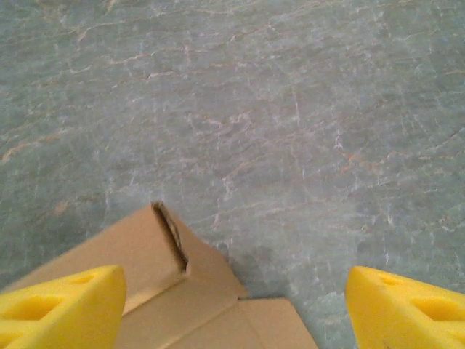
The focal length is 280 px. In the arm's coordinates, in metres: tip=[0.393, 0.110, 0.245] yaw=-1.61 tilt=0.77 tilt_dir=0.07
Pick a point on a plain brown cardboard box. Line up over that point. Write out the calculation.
Plain brown cardboard box: at (186, 302)
Where the gripper would land: (258, 268)
Error right in the picture ≈ -0.078 m
Error up in the picture ≈ -0.034 m
Picture right, in the arm's axes = (cos(yaw), sin(yaw)) = (cos(-1.61), sin(-1.61)) = (-0.039, -0.999)
Picture up, in the arm's axes = (-sin(yaw), cos(yaw)) = (0.999, -0.039)
Move = error right × picture right + error up × picture up = -0.078 × (-0.039, -0.999) + (-0.034) × (0.999, -0.039) = (-0.031, 0.079) m
Target = tip + move = (0.393, 0.110) + (-0.031, 0.079) = (0.362, 0.189) m
Length of the move = √((-0.031)² + 0.079²) = 0.085 m
Lined up before moving (within 0.02 m)? 0.085 ≥ 0.02, so no
